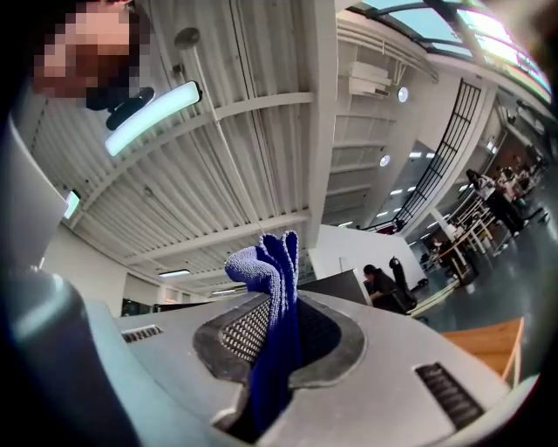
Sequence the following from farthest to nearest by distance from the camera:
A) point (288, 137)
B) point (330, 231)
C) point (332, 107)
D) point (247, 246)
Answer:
point (330, 231), point (247, 246), point (288, 137), point (332, 107)

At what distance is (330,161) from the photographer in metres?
1.586

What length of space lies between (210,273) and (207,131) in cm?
439.1

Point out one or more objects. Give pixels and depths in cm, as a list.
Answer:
- cloth (275, 296): 8.7 cm

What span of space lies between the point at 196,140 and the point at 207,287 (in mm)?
5646

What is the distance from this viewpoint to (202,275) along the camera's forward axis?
4.135m

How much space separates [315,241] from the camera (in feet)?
11.271

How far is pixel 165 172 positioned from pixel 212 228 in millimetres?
1392

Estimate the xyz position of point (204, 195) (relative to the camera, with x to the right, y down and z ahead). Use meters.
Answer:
(-1.250, -0.477, 1.891)

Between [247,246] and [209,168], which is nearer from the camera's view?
[209,168]

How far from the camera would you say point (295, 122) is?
53.17 inches

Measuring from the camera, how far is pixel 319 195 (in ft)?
6.842

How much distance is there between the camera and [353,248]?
12.549 feet

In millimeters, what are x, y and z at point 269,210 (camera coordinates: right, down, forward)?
(-251, -289, 2505)

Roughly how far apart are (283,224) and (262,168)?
1201 millimetres

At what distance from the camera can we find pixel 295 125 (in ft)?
4.527

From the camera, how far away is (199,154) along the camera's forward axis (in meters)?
1.378

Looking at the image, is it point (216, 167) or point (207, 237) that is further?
point (207, 237)
